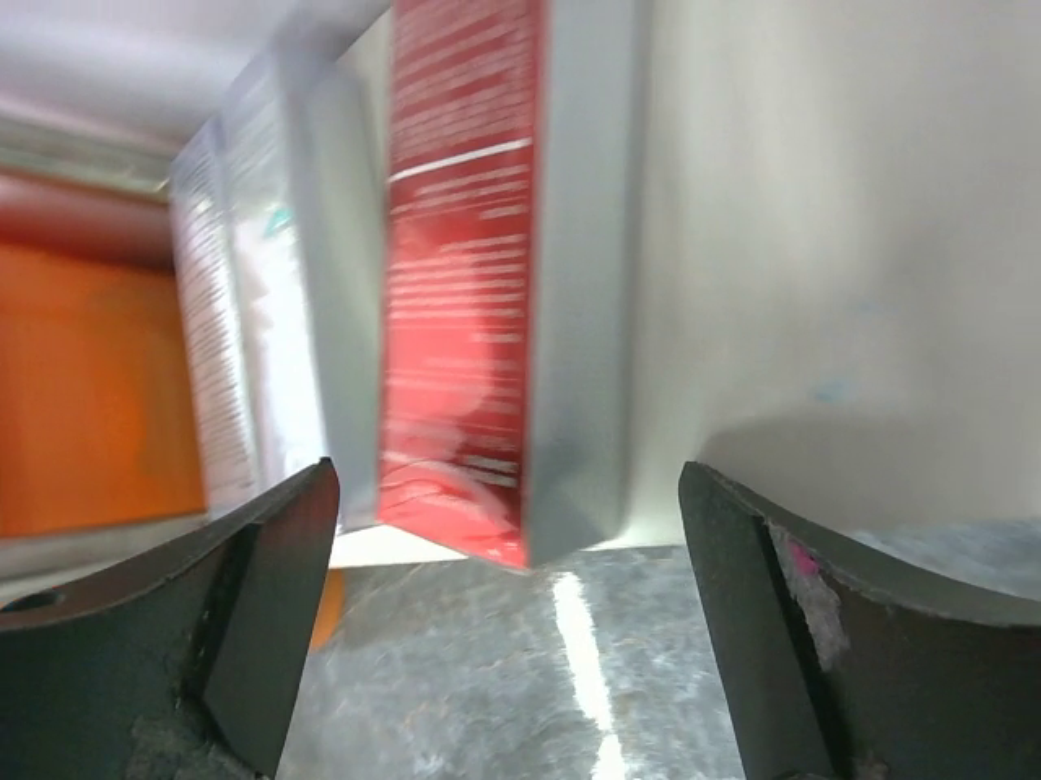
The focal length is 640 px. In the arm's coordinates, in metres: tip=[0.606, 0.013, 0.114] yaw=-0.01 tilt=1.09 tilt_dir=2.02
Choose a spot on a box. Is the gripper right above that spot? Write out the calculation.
Box: at (514, 194)
Going straight down, the gripper lands at: (509, 480)
Offset right in the picture ~ 0.011 m
Offset up in the picture ~ 0.062 m
Picture right, in the arm's axes = (cos(yaw), sin(yaw)) = (cos(-0.01), sin(-0.01)) = (1.000, -0.010)
Picture up, in the arm's axes = (-sin(yaw), cos(yaw)) = (0.010, 1.000)
Move = offset right * picture right + offset up * picture up = 0.011 * (1.000, -0.010) + 0.062 * (0.010, 1.000) = (0.012, 0.062) m
New position = tip + move = (0.606, 0.013) + (0.012, 0.062) = (0.618, 0.075) m
Length of the move = sqrt(0.012**2 + 0.062**2) = 0.063 m
Lined up (within 0.02 m)? 0.063 >= 0.02, so no
